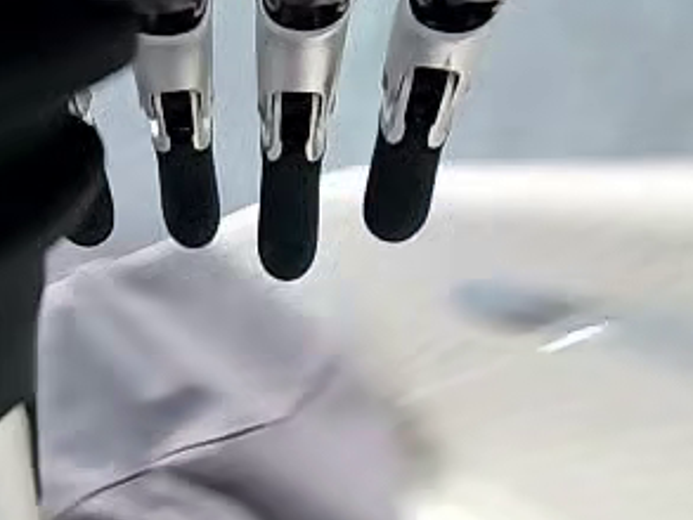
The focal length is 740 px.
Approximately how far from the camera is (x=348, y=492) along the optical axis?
0.290 metres

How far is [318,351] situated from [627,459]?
114 mm

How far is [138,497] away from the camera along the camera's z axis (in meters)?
0.275

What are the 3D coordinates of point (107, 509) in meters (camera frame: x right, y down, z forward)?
(-0.092, 0.096, 0.271)

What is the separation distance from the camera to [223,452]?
285 millimetres

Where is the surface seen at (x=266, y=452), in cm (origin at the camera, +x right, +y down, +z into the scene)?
(-3.1, 7.6, 28.8)

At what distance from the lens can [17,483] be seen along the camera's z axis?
0.065m

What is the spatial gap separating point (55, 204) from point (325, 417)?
249 millimetres

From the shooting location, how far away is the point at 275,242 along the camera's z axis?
174 mm

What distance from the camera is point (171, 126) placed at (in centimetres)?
15.8

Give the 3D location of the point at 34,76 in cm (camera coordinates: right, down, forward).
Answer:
(-2.0, -1.2, 4.8)

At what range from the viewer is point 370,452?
0.295 meters

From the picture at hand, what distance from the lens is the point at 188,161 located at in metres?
0.164

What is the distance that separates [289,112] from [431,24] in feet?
0.106

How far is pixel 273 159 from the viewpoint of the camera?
0.166m
